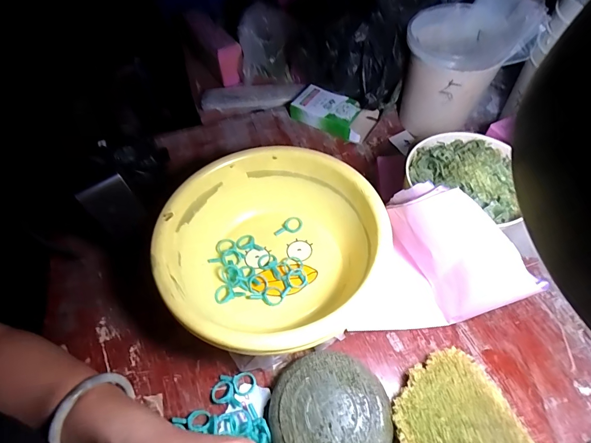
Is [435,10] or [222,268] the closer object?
[222,268]

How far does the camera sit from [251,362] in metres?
0.326

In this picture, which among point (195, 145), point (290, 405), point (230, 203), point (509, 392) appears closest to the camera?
point (290, 405)

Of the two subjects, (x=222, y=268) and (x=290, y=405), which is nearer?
(x=290, y=405)

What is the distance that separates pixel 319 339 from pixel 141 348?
20.5cm

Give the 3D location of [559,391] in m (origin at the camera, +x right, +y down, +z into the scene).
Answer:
(0.247, 0.159, 0.329)

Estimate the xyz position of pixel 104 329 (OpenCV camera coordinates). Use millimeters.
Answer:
(-210, 119, 370)

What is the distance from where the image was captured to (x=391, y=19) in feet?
1.463

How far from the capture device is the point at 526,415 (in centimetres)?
31.9

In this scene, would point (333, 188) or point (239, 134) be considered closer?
point (333, 188)

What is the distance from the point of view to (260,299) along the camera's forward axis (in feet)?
1.204

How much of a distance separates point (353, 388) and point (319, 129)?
36.5cm

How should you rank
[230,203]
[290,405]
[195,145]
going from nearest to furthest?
[290,405]
[230,203]
[195,145]

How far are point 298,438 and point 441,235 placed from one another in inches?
8.36

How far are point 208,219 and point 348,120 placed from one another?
25.5cm

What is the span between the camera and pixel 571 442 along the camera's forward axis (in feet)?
1.007

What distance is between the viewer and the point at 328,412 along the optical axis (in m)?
0.294

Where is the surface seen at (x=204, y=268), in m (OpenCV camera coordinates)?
(-0.104, 0.054, 0.391)

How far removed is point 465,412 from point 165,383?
27.6 cm

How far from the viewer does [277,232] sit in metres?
0.421

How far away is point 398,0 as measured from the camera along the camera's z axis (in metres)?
0.438

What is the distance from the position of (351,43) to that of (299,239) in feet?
0.912

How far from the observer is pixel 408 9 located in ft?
1.448
